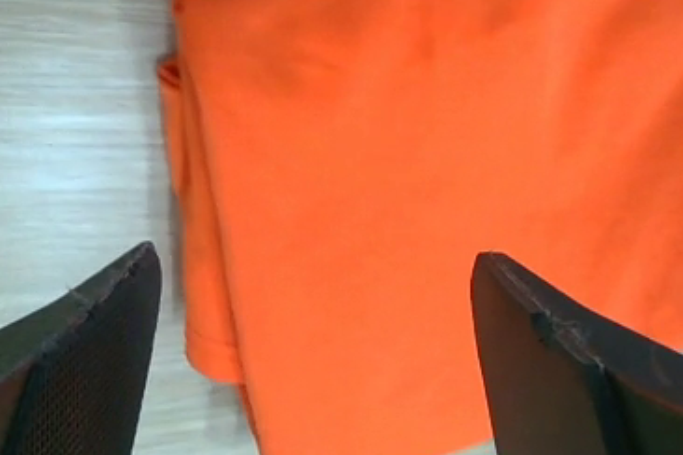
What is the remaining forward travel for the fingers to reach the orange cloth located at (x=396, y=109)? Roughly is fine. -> About 9 cm along the axis.
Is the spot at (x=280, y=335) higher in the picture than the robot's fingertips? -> Nope.
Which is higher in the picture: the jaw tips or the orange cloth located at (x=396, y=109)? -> In the picture, the orange cloth located at (x=396, y=109) appears higher than the jaw tips.
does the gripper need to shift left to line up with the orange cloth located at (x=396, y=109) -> nope
